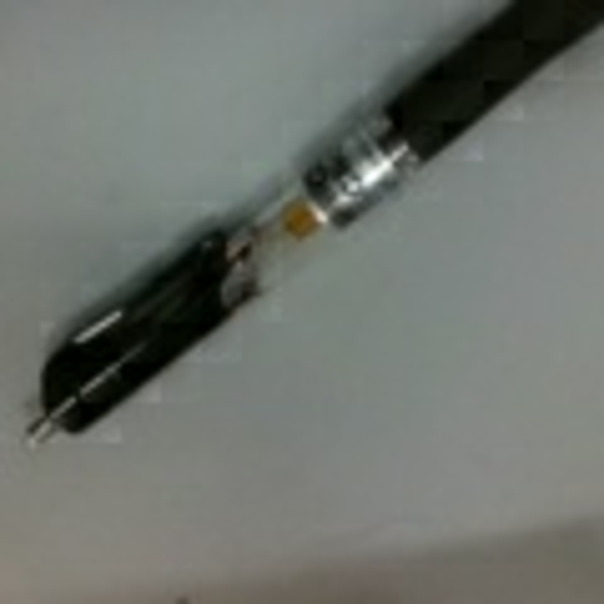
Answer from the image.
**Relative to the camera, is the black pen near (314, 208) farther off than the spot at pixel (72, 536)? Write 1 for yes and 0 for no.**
0

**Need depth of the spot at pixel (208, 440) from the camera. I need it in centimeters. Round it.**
16 cm.

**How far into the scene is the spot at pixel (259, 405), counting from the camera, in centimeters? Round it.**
16 cm.

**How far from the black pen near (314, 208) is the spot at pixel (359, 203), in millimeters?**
8 mm.

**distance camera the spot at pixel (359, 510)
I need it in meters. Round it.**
0.17 m.

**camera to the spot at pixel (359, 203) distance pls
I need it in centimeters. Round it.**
13 cm.

